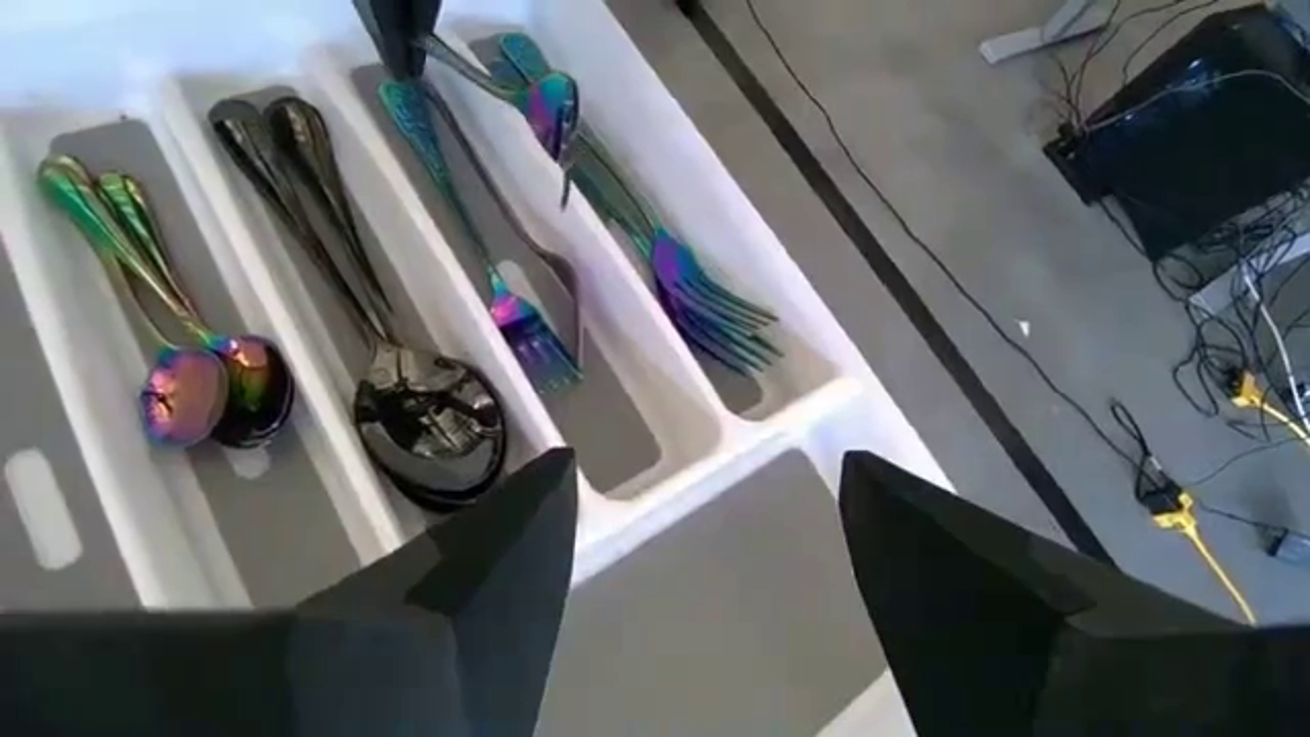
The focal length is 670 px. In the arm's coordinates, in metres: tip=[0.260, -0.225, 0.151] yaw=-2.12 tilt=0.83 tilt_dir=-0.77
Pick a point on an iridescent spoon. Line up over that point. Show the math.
Iridescent spoon: pixel (185, 389)
Going straight down, the gripper lands at: (582, 591)
Error right in the image: about -0.142 m
Error up in the image: about 0.058 m
Image right, in the arm's axes = (cos(yaw), sin(yaw)) = (cos(-2.12), sin(-2.12)) = (-0.522, -0.853)
Image up, in the arm's axes = (-sin(yaw), cos(yaw)) = (0.853, -0.522)
Move = error right * image right + error up * image up = -0.142 * (-0.522, -0.853) + 0.058 * (0.853, -0.522) = (0.124, 0.091) m
Goal = tip + move = (0.260, -0.225) + (0.124, 0.091) = (0.384, -0.134) m
Distance to move = sqrt(0.124^2 + 0.091^2) = 0.154 m
Lined up already (within 0.02 m)? 0.154 >= 0.02, so no
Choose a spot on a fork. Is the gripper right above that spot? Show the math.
Fork: pixel (543, 357)
Going straight down, the gripper lands at: (582, 591)
Error right in the image: about -0.021 m
Error up in the image: about 0.092 m
Image right, in the arm's axes = (cos(yaw), sin(yaw)) = (cos(-2.12), sin(-2.12)) = (-0.522, -0.853)
Image up, in the arm's axes = (-sin(yaw), cos(yaw)) = (0.853, -0.522)
Move = error right * image right + error up * image up = -0.021 * (-0.522, -0.853) + 0.092 * (0.853, -0.522) = (0.089, -0.030) m
Goal = tip + move = (0.260, -0.225) + (0.089, -0.030) = (0.349, -0.255) m
Distance to move = sqrt(0.089^2 + (-0.030)^2) = 0.094 m
Lined up (within 0.02 m)? 0.094 >= 0.02, so no
